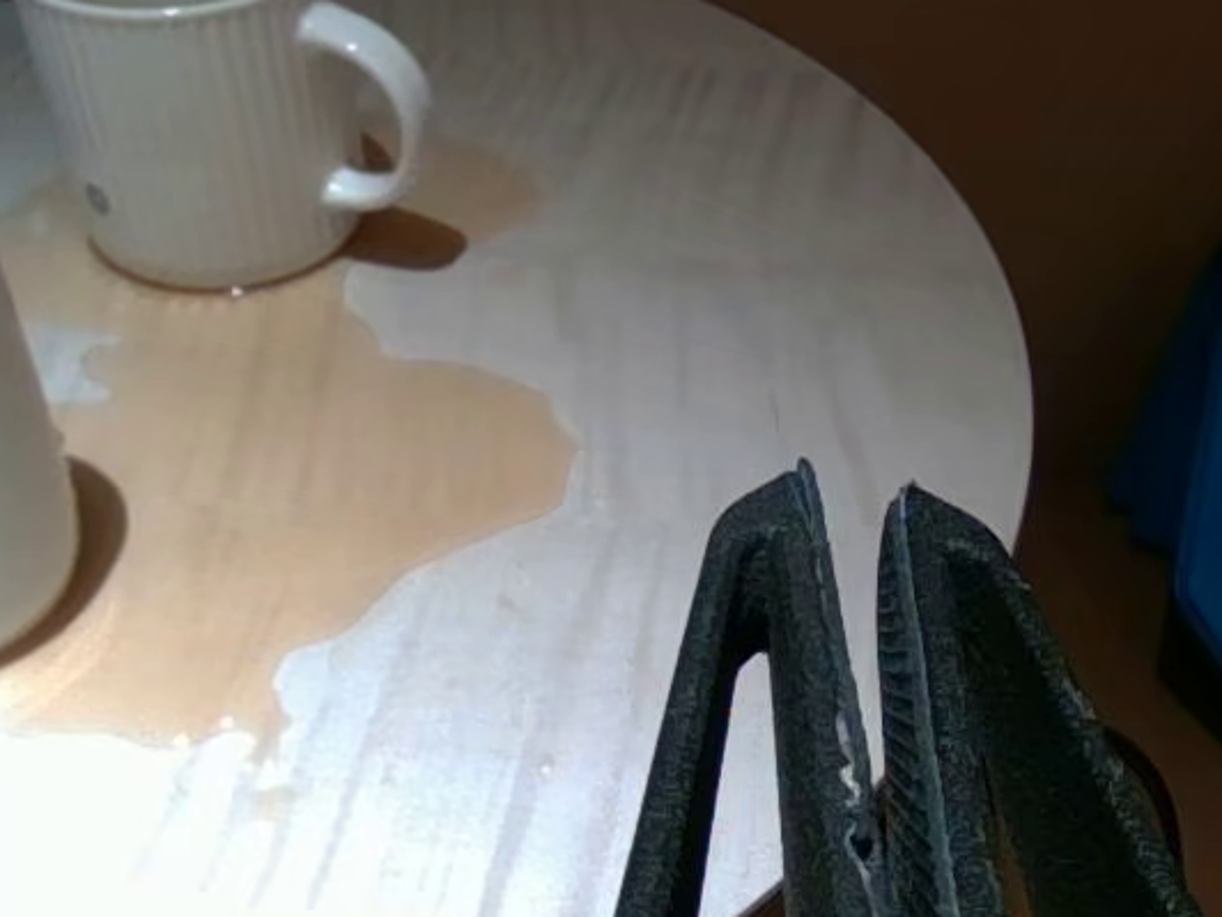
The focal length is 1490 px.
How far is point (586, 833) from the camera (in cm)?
32.8
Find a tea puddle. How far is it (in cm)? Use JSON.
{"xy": [313, 440], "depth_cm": 42.2}
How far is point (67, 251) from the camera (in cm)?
48.6
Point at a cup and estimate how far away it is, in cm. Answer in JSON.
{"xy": [196, 74], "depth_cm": 41.4}
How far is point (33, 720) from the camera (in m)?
0.35
